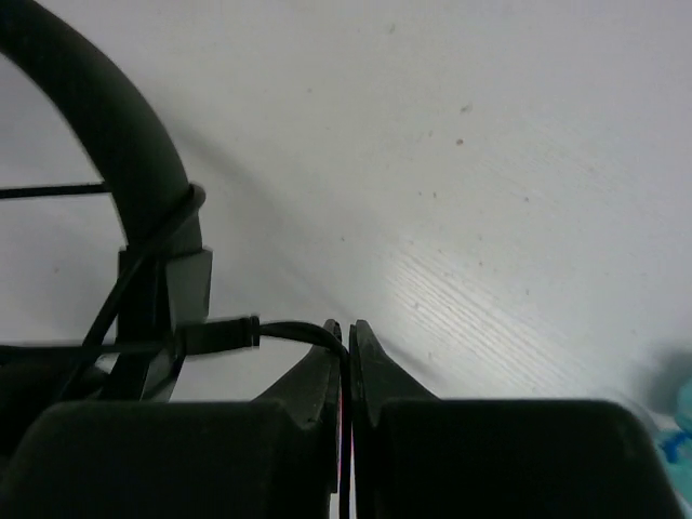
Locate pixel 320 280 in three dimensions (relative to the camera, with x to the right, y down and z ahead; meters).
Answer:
(-0.025, 0.015, 0.348)

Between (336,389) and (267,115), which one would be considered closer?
(336,389)

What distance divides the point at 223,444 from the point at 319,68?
360 millimetres

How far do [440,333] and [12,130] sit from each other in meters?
0.400

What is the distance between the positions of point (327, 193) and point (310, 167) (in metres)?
0.025

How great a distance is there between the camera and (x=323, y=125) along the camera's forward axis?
34.8 centimetres

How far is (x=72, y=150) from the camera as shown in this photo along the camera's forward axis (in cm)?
35.7

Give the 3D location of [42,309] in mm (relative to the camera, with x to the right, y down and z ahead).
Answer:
(-263, 40, 358)

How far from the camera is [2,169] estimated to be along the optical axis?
0.360 m

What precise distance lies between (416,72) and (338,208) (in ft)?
0.416

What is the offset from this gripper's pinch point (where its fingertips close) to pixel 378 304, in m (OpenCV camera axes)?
(0.024, 0.011, 0.197)

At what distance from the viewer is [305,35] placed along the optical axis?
0.348 meters

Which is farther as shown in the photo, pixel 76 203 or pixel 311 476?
pixel 76 203

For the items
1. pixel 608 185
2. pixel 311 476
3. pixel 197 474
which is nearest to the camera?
pixel 197 474

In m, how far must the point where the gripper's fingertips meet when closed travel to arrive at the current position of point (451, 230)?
0.217

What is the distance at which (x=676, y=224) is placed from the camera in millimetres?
335

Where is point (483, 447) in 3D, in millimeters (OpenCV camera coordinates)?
(10, 14, 32)

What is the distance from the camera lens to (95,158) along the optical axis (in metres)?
0.095

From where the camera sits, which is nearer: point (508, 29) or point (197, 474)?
point (197, 474)

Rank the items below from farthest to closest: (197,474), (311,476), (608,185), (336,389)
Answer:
1. (608,185)
2. (336,389)
3. (311,476)
4. (197,474)

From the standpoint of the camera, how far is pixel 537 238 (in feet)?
1.115

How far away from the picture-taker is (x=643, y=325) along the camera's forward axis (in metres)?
0.336

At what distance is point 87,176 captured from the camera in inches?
14.04

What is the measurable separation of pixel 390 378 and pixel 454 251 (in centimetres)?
26.5

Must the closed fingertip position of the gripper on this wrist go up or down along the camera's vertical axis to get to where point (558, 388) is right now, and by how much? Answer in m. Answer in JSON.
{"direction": "down", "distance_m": 0.078}

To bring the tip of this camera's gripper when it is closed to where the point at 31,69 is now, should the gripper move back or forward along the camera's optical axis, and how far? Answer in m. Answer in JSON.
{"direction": "back", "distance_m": 0.058}
